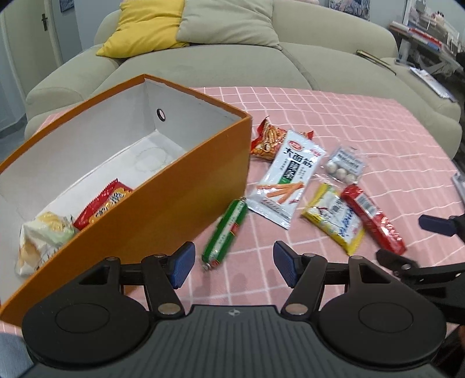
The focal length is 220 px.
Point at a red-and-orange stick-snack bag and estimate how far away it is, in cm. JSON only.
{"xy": [270, 139], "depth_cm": 30.3}
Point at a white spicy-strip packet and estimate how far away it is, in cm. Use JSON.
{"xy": [275, 198], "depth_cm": 26.4}
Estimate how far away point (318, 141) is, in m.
0.356
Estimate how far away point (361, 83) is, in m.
0.617
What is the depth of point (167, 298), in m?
0.065
